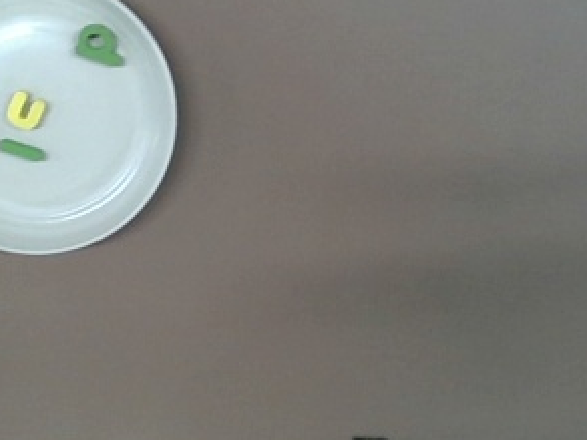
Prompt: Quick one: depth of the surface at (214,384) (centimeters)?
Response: around 61.6 centimeters

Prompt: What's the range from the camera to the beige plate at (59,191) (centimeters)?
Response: around 55.3 centimeters

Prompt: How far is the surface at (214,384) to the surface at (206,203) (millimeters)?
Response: around 146 millimeters

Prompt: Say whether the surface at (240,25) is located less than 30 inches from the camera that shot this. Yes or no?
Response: yes

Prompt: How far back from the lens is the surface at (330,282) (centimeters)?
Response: around 60.9 centimeters

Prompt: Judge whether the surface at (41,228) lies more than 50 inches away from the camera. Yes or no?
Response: no

